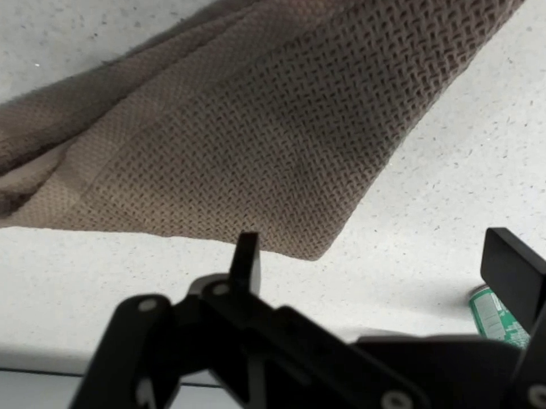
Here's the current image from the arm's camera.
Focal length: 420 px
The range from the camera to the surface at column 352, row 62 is 6.7 inches.
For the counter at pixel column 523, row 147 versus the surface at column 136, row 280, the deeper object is the surface at column 136, row 280.
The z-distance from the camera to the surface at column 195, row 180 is 8.9 inches.
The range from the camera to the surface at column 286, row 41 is 6.9 inches.
